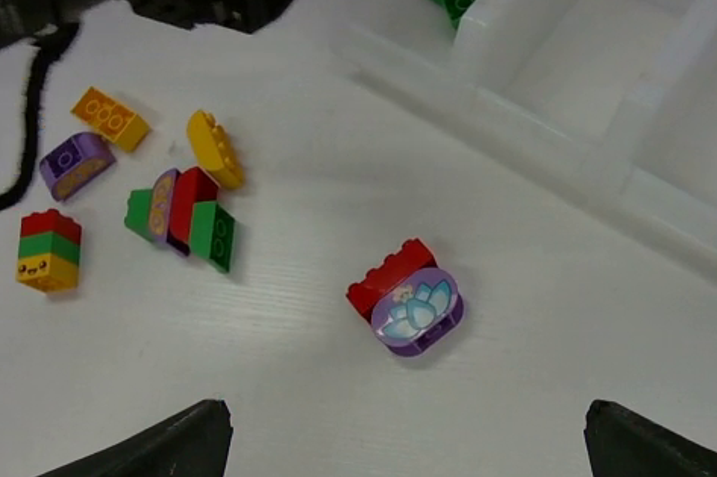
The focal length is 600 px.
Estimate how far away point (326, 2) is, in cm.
51.7
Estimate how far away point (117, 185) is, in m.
0.512
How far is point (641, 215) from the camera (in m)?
0.379
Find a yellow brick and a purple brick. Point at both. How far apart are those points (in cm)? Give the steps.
Yellow brick: at (43, 271), depth ≈ 46.6 cm
Purple brick: at (84, 156), depth ≈ 50.2 cm
Offset across the image ≈ 10.2 cm
Depth offset = 50.2 − 46.6 = 3.6 cm
Straight-line distance = √(offset across the image² + depth offset²) = √(10.2² + 3.6²) = 10.8 cm
